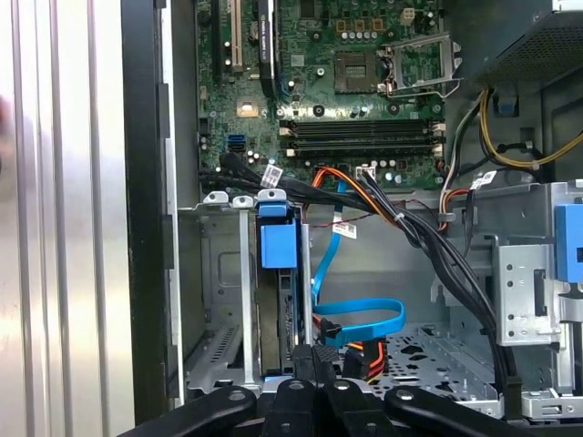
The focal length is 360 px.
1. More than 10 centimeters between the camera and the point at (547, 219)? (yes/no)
Yes
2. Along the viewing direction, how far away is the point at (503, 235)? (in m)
0.265 meters
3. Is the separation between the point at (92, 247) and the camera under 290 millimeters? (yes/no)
No
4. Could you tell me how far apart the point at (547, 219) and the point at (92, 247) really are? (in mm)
400 millimeters
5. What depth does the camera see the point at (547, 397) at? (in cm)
21.3 centimeters
